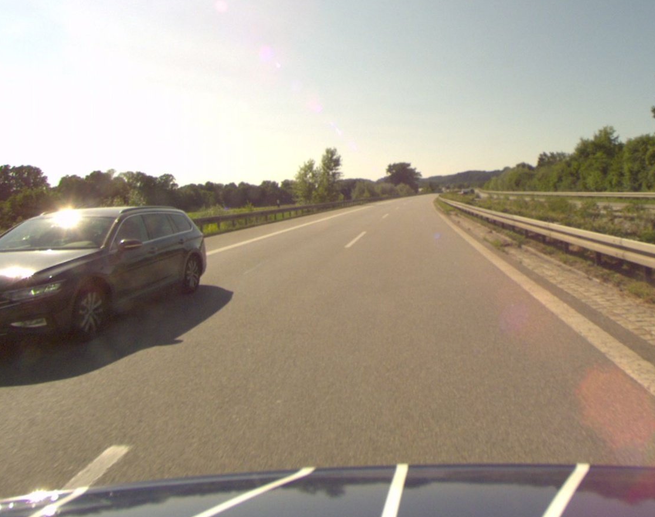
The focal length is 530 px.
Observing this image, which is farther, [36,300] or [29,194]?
[29,194]

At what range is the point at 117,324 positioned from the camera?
272 inches

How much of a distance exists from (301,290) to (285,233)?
13404mm

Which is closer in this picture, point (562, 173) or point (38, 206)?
point (562, 173)

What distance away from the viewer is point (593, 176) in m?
50.0

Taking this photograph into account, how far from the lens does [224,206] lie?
4292 centimetres

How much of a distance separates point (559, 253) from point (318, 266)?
18.2 ft

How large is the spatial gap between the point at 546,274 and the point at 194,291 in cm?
646

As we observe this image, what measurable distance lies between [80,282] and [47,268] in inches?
21.9

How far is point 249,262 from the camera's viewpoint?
45.4ft

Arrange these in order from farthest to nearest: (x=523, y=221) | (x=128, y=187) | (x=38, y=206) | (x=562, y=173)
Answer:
(x=38, y=206), (x=562, y=173), (x=128, y=187), (x=523, y=221)

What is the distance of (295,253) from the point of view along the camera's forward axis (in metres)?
15.5

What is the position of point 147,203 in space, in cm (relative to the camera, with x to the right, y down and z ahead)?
(-908, -301, 2926)

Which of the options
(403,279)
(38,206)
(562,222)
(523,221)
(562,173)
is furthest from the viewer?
(38,206)

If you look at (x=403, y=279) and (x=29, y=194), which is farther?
(x=29, y=194)

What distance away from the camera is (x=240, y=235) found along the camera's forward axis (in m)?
22.7

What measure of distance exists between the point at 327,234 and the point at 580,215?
11452 millimetres

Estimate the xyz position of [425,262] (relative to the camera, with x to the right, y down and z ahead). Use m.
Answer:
(2.37, 0.08, 12.44)

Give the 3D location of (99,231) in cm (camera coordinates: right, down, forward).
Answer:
(-294, -40, 758)

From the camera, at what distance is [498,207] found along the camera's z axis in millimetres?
21612

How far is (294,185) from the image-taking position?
214 feet

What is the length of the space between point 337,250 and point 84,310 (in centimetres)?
979

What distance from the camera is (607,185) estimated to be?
1840 inches
